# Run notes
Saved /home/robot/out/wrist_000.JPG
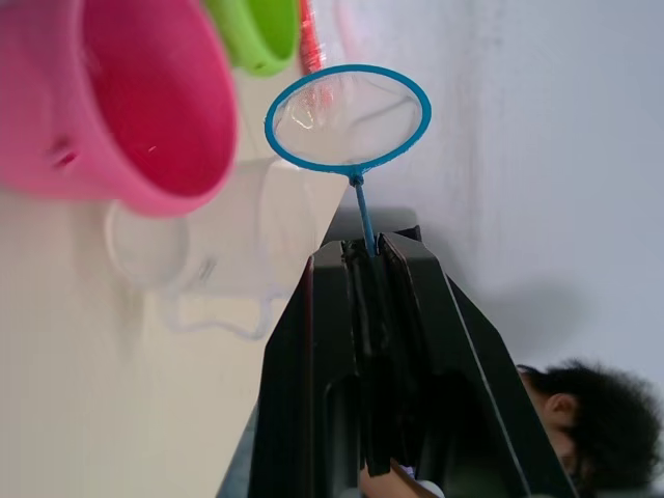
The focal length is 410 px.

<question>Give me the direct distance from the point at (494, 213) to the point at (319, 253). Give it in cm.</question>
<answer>84.5</answer>
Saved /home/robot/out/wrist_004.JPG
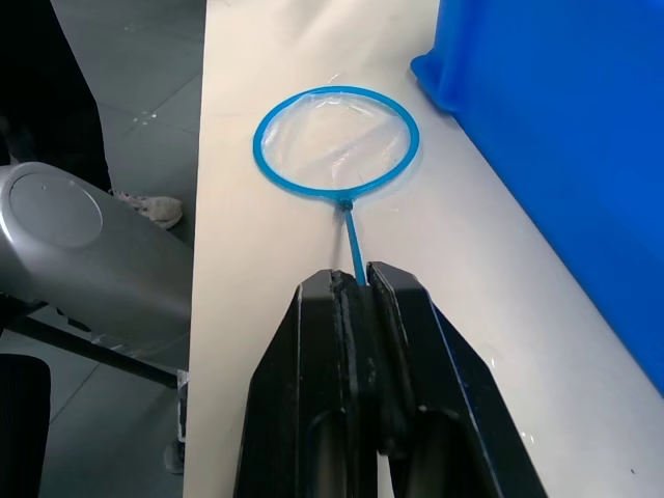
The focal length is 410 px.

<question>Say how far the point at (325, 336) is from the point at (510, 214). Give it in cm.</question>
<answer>12.6</answer>
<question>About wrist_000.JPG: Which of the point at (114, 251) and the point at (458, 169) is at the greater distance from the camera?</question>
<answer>point at (458, 169)</answer>
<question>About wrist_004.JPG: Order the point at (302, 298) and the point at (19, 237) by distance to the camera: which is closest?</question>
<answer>point at (302, 298)</answer>
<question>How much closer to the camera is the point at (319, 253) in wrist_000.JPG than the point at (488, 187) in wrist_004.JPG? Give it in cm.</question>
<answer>9.2</answer>
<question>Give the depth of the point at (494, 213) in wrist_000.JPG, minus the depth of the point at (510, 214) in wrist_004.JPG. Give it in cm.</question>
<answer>68.6</answer>
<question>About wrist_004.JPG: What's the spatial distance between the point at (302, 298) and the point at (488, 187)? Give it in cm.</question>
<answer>12.6</answer>
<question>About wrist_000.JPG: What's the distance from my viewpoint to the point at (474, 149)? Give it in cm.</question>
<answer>80.5</answer>
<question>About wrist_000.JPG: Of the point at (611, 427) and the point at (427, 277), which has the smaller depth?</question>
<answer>point at (427, 277)</answer>
